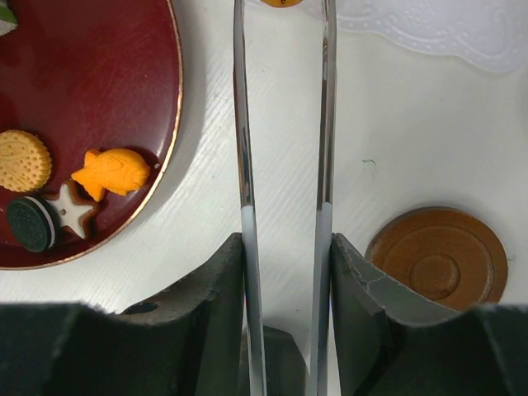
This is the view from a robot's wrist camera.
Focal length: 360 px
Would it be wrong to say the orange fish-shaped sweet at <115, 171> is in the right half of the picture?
yes
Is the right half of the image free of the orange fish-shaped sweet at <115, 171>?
yes
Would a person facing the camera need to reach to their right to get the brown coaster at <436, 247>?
no
